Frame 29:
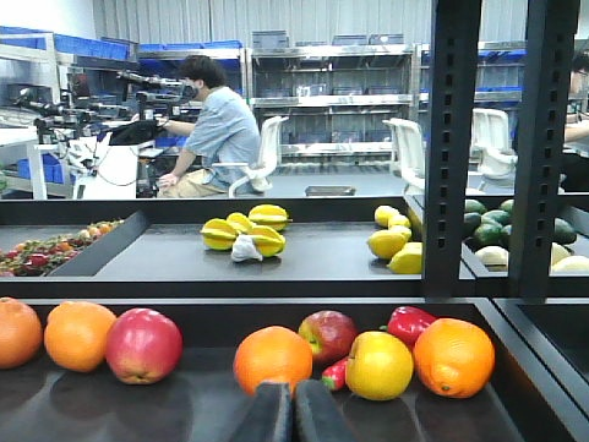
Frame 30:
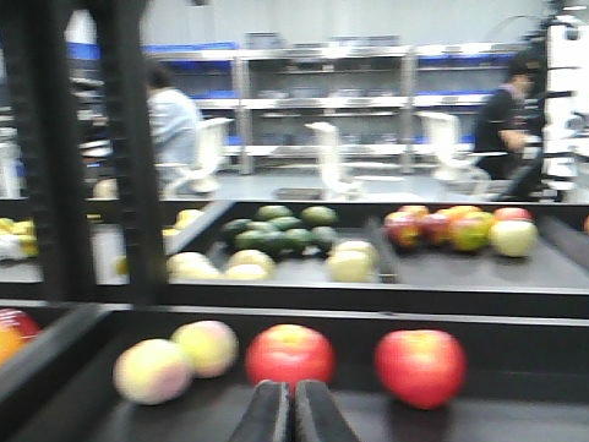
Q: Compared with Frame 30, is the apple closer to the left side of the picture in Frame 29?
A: Yes.
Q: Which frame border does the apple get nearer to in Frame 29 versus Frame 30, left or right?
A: Left.
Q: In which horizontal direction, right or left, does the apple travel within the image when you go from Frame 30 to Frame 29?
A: Left.
